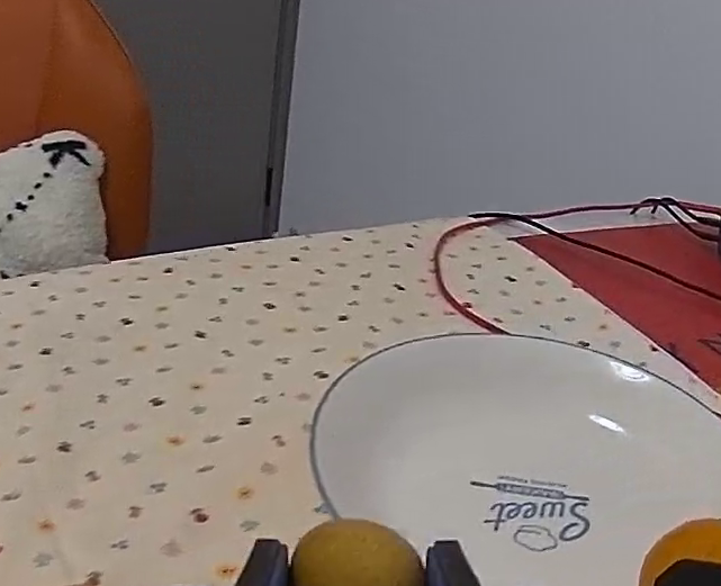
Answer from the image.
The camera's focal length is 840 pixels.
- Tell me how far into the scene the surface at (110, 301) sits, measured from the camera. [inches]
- ~19.5 inches
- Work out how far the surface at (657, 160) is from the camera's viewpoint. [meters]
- ~1.122 meters
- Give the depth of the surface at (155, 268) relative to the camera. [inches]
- ~21.5 inches
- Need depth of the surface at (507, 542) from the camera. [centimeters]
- ~33.8 centimeters
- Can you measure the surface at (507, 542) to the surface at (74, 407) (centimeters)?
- ~21.8 centimeters
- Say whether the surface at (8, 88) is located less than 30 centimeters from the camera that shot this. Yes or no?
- No
